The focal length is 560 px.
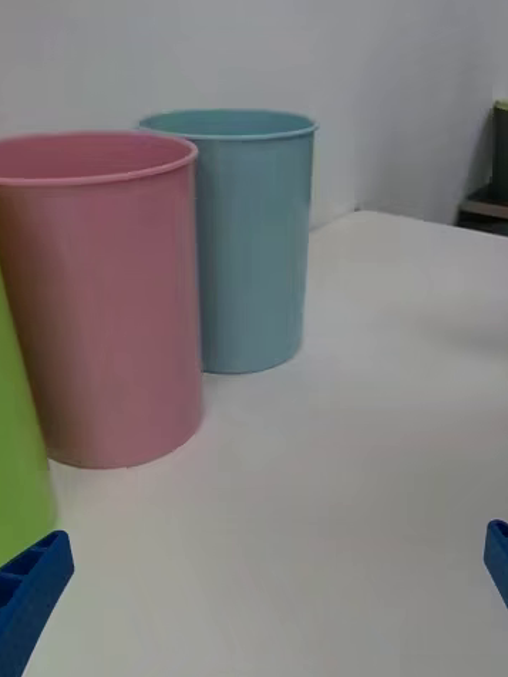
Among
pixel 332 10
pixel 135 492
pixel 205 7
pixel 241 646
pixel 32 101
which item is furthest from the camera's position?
pixel 332 10

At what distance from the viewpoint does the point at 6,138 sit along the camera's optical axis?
0.447 m

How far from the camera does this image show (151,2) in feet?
1.855

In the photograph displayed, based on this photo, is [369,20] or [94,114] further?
[369,20]

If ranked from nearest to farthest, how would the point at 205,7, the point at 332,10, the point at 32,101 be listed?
the point at 32,101 → the point at 205,7 → the point at 332,10

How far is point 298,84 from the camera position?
777mm

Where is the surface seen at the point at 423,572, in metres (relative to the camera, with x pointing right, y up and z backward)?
(0.106, -0.147, -0.334)

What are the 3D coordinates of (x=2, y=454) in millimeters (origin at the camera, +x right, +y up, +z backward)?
(-136, -63, -304)

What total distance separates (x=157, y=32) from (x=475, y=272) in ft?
1.597

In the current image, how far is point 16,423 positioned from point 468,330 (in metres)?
0.484

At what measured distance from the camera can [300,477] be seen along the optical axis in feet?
1.335

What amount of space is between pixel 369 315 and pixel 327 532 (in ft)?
1.107

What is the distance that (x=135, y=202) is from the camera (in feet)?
1.108

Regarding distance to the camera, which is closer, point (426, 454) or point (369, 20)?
point (426, 454)

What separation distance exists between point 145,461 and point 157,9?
438 mm

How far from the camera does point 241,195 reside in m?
0.459

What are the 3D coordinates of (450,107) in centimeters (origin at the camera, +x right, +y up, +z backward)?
(40.2, 47.1, -115.8)

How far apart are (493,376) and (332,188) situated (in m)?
0.481

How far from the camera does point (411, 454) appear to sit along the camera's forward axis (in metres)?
0.431

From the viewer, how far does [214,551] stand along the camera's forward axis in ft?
1.130

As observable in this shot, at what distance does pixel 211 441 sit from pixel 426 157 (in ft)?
2.971

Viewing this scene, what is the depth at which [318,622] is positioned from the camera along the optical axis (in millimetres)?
302
